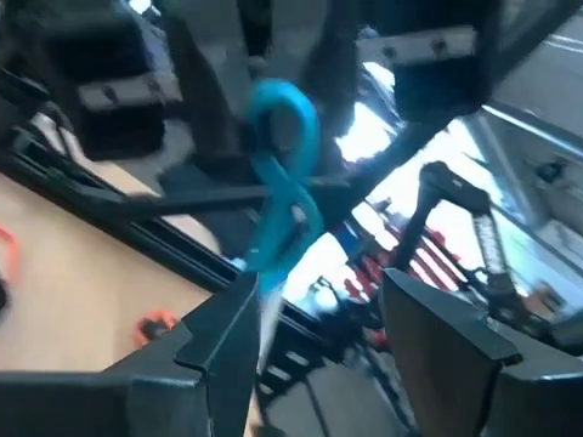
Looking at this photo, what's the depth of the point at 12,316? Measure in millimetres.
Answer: Depth: 282 millimetres.
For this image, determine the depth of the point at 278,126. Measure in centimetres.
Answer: Estimated at 11.1 centimetres.
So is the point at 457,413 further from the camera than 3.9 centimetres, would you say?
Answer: yes
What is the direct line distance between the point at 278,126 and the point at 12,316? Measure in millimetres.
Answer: I get 283 millimetres.
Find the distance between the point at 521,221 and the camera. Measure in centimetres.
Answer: The point at 521,221 sits about 460.3 centimetres away.
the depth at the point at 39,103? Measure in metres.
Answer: Estimated at 0.391 metres.
